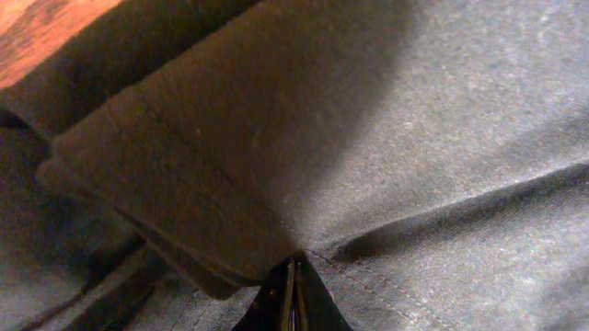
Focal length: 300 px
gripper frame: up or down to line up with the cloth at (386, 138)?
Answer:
up
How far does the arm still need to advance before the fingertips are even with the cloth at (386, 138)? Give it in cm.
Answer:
approx. 1.5 centimetres
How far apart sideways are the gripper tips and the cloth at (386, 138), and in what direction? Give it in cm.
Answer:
2.9 centimetres to the right
